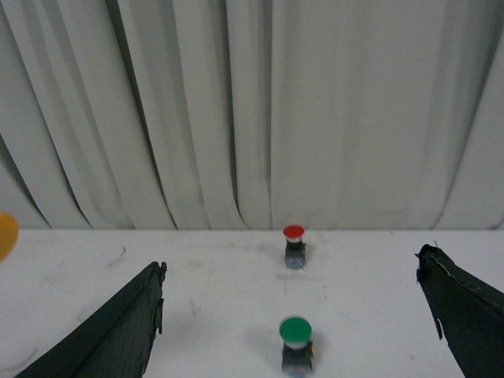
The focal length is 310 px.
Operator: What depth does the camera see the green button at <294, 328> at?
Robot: 37.3 centimeters
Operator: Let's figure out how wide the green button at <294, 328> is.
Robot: 3.7 centimeters
